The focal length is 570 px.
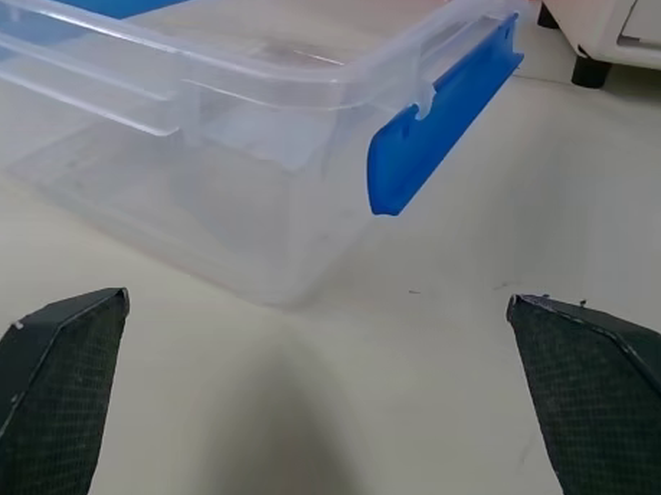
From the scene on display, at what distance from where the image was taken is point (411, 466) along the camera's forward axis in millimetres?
128

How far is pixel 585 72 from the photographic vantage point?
335 millimetres

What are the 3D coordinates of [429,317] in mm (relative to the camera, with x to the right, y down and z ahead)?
(29, 21, 171)

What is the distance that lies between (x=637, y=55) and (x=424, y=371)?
9.33 inches

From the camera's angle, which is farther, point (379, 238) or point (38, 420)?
point (379, 238)

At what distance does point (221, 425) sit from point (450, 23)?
120mm

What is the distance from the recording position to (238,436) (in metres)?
0.128

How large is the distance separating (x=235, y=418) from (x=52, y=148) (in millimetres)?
149

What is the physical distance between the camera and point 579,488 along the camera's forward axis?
0.262 ft

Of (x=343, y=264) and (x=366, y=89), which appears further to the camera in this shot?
(x=343, y=264)

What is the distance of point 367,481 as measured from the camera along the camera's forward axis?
12.4 centimetres

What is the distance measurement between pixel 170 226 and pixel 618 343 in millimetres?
145

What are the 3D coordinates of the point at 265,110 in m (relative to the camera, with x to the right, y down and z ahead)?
(-0.014, -0.029, 0.123)

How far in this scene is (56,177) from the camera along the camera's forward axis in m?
0.207

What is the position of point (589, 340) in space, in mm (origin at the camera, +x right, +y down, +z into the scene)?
(35, 13, 79)

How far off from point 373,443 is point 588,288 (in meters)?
0.100

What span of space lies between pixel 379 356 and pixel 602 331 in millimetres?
85

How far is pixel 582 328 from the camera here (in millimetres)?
80

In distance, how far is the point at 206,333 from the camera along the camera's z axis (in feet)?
0.508

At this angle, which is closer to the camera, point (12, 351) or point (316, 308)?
point (12, 351)

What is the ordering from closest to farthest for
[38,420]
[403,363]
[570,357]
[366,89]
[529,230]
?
[38,420], [570,357], [366,89], [403,363], [529,230]

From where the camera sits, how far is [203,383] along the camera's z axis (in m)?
0.140

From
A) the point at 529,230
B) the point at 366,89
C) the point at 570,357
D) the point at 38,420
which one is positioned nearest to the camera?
the point at 38,420
